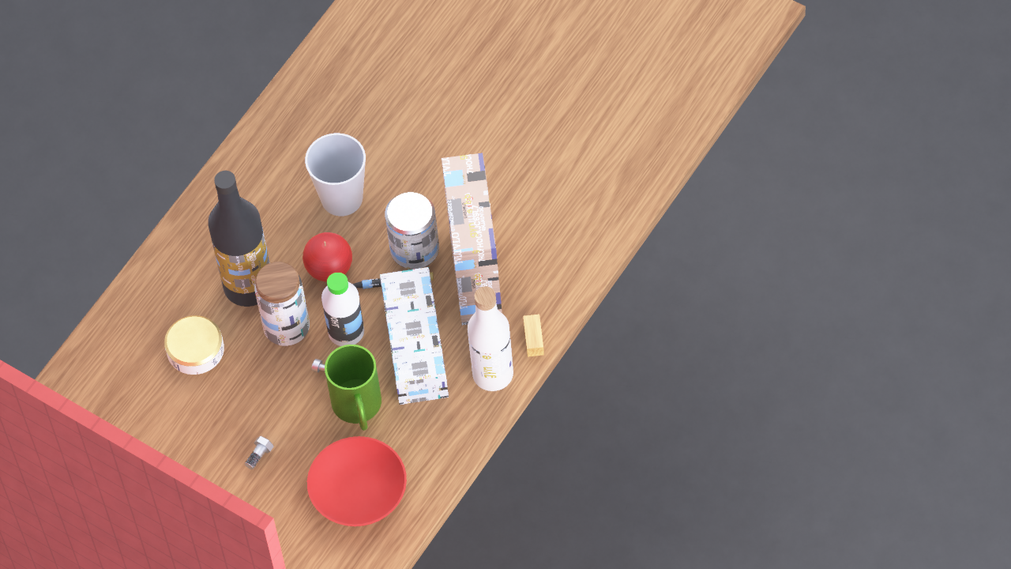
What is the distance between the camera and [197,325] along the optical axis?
16.123ft

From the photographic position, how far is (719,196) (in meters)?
6.071

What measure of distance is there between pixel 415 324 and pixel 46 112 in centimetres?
159.3

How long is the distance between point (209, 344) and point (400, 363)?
0.958 feet

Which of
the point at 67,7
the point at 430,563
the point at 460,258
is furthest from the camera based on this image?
the point at 67,7

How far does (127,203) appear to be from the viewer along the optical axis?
20.078 feet

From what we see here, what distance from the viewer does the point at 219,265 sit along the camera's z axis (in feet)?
16.047

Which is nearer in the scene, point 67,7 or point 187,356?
point 187,356

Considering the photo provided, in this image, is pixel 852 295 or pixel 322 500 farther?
pixel 852 295

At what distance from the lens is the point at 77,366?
194.09 inches

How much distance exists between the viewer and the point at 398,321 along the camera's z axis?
486.4 centimetres

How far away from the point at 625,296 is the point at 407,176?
3.272 feet

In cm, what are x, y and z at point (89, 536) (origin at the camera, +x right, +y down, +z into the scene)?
(-57.1, 34.7, 458.1)

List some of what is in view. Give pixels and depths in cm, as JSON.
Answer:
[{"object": "bolt", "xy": [258, 451], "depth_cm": 482.4}, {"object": "can", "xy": [411, 230], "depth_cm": 489.2}]

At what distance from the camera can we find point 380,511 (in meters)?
4.778

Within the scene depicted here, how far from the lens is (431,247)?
194.97 inches

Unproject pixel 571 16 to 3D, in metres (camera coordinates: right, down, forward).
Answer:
(0.103, -0.418, 5.199)
